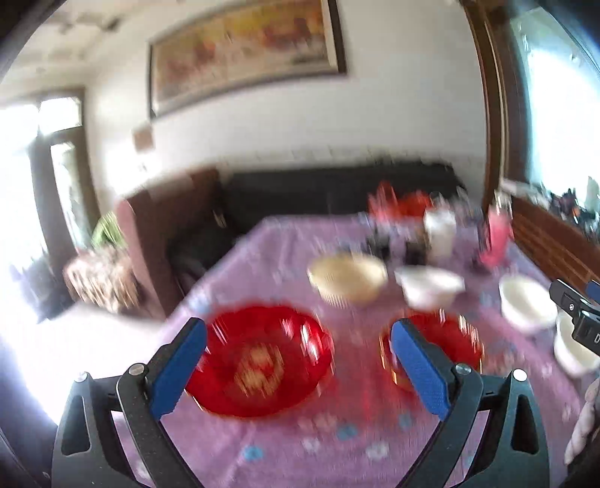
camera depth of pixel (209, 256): 132.7cm
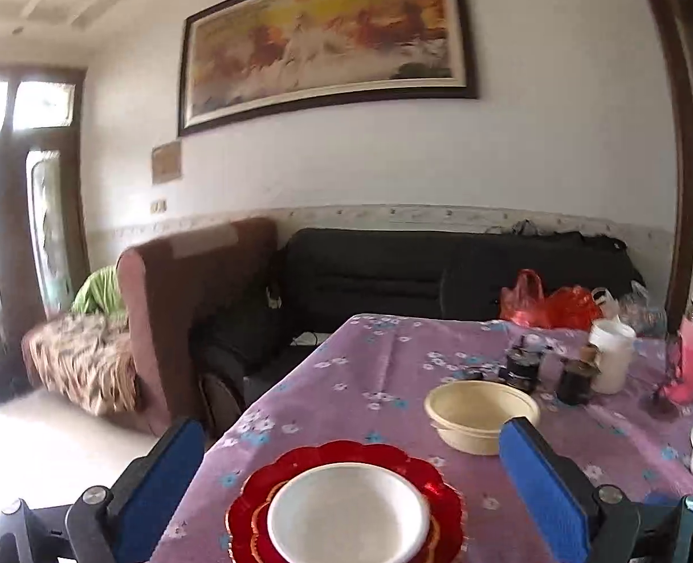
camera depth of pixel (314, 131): 186.0cm
